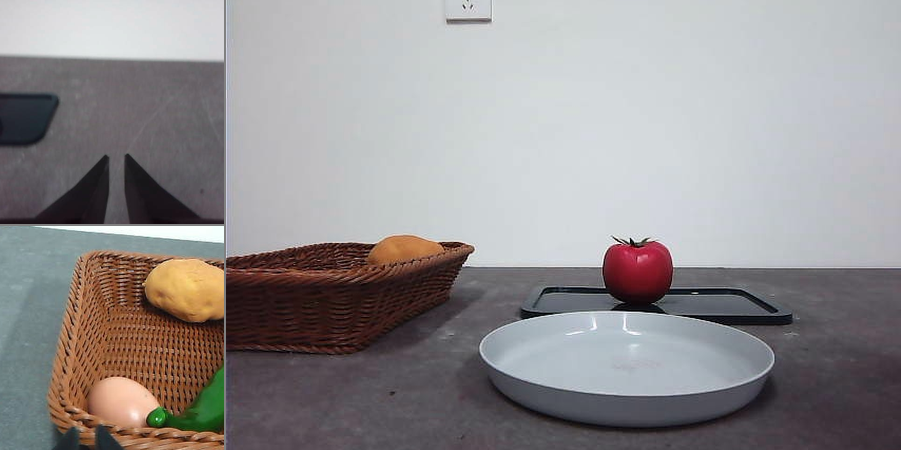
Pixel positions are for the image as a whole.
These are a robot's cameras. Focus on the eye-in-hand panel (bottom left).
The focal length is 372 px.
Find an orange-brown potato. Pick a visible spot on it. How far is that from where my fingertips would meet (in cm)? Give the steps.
Where the fingertips would meet: pixel (90, 437), depth ≈ 12.3 cm
Orange-brown potato: pixel (190, 289), depth ≈ 37.2 cm
Ahead = object depth - fingertip depth = 37.2 - 12.3 = 24.9 cm
Right of the fingertips ≈ 10.1 cm
Down from the fingertips ≈ -8.8 cm
Total distance = √(ahead² + right² + down²) = √(24.9² + 10.1² + (-8.8)²) = 28.3 cm
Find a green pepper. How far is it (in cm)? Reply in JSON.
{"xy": [221, 391], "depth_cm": 27.4}
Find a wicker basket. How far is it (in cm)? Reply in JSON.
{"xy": [81, 315], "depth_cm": 30.9}
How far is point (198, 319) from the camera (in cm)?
38.9
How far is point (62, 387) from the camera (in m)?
0.23
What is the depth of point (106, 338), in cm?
37.5
